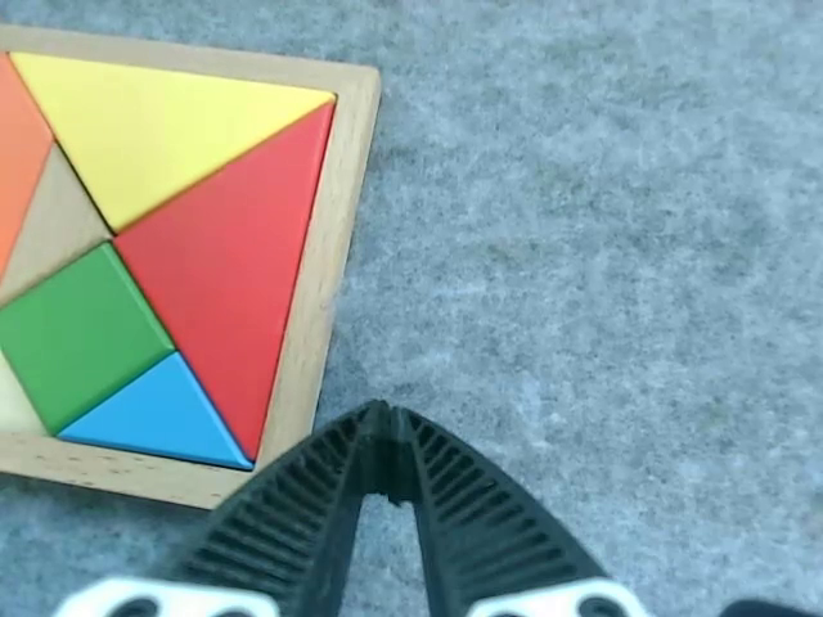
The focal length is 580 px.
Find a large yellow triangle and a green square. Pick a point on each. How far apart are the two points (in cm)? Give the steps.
Large yellow triangle: pixel (169, 124), depth ≈ 15.4 cm
Green square: pixel (79, 333), depth ≈ 14.0 cm
Gap across the image ≈ 5.7 cm
Depth gap = 15.4 - 14.0 = 1.4 cm
Distance = √(gap across the image² + depth gap²) = √(5.7² + 1.4²) = 5.9 cm
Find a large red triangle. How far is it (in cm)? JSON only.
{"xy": [233, 283], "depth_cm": 14.3}
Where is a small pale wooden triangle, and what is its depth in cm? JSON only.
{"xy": [52, 219], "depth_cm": 14.8}
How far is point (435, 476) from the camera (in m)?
0.097
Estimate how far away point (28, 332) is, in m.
0.140
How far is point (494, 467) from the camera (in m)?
0.099
